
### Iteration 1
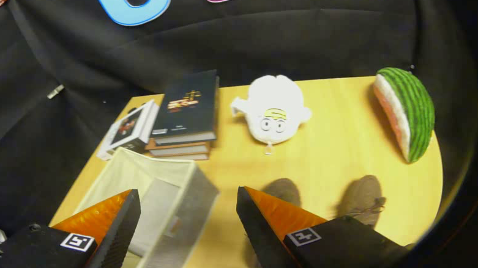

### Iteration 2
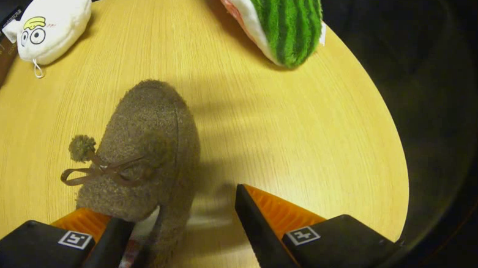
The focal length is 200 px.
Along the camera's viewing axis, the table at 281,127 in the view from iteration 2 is 20.2 cm out.
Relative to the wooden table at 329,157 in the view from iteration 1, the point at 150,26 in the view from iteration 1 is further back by 13.9 cm.
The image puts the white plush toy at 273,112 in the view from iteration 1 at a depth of 44.8 cm.
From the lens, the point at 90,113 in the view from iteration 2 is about 19.2 cm away.
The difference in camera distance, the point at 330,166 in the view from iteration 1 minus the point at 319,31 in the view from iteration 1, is -16.5 cm.
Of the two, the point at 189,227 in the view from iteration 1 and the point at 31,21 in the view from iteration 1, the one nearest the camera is the point at 189,227 in the view from iteration 1.
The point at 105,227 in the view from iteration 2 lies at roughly 7.9 cm from the camera.
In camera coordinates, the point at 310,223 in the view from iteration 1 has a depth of 9.8 cm.
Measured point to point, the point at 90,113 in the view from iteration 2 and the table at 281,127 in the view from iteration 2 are 22.1 cm apart.
